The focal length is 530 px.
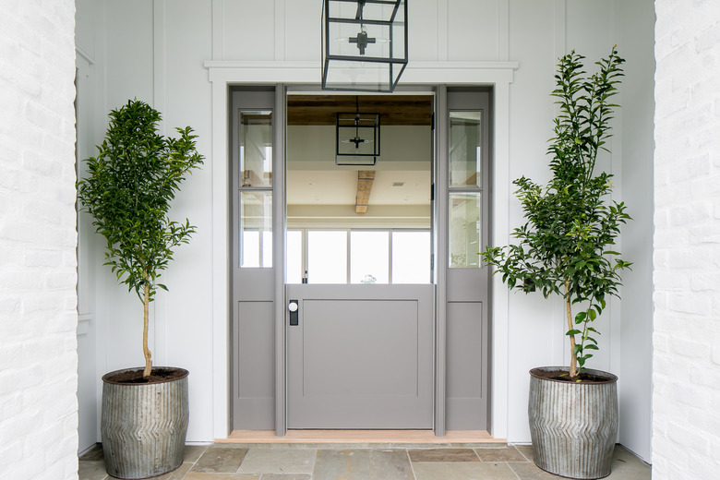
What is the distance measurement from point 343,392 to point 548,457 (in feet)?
3.95

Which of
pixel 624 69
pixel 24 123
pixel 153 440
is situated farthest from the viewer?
pixel 624 69

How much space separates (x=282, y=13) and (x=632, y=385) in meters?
2.86

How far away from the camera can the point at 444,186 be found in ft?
10.3

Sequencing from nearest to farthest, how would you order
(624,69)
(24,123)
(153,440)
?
(24,123)
(153,440)
(624,69)

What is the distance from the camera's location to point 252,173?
10.6 feet

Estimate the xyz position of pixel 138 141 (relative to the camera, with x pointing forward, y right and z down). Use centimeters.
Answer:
(261, -109, -48)

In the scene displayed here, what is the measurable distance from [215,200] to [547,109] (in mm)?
1988

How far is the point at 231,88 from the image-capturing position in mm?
3184

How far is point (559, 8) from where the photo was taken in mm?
3090

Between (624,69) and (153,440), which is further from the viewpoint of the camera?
(624,69)

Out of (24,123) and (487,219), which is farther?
(487,219)

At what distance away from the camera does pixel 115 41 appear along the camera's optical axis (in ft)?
10.0

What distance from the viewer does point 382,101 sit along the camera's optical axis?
15.9 ft

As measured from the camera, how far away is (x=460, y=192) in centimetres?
320

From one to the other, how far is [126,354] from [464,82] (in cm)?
250

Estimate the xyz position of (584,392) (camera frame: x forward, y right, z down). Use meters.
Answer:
(2.55, 1.08, 0.73)

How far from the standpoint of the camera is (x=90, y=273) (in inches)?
117

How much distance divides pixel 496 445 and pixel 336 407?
0.95 m

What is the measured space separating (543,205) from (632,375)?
1127 mm

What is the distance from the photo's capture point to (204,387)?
3.05m

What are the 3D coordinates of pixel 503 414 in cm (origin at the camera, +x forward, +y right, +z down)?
(306, 83, 101)
